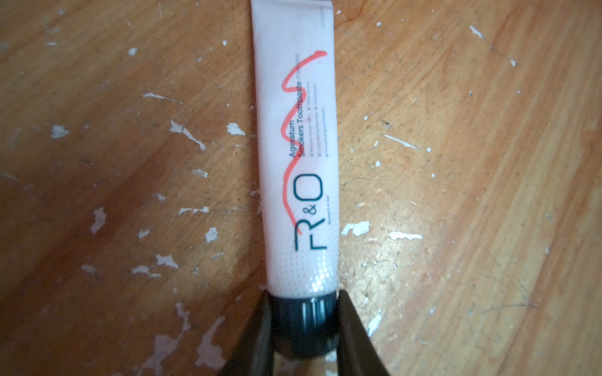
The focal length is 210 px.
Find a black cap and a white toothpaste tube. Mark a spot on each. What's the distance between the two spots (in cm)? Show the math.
Black cap: pixel (303, 322), depth ≈ 7.9 cm
White toothpaste tube: pixel (298, 163), depth ≈ 8.9 cm
Offset in the image plane ≈ 5.7 cm
Depth offset = 8.9 - 7.9 = 1.0 cm
Total distance = sqrt(offset in the image plane^2 + depth offset^2) = sqrt(5.7^2 + 1.0^2) = 5.8 cm
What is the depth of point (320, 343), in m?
0.079
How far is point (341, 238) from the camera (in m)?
0.110
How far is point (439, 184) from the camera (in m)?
0.124
